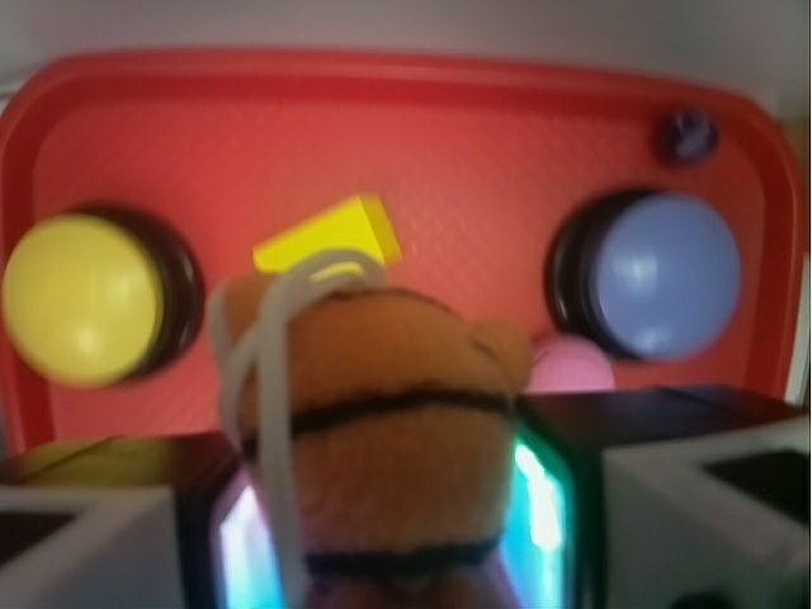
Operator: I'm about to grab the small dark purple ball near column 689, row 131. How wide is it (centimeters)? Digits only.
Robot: 2.4
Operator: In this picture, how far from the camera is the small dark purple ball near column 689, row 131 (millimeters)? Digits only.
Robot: 173
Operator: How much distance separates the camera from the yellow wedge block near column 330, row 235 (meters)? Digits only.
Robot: 0.174
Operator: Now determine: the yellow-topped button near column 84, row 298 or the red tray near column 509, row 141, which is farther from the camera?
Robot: red tray
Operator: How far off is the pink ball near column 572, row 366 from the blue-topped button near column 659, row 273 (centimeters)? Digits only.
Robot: 5.2
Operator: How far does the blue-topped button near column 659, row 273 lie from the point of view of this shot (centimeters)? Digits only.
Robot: 16.7
